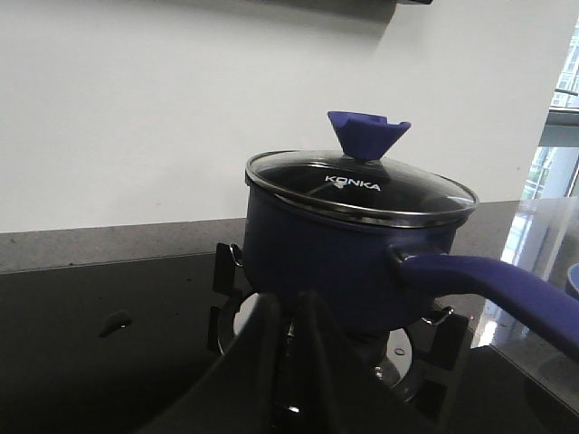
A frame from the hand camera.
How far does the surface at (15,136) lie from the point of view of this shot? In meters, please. 0.467 m.
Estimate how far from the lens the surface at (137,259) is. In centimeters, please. 48.1 cm.
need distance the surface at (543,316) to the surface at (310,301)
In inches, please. 5.5 in.
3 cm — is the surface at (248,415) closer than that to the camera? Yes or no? No.
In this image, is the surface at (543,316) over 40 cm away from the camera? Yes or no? No.
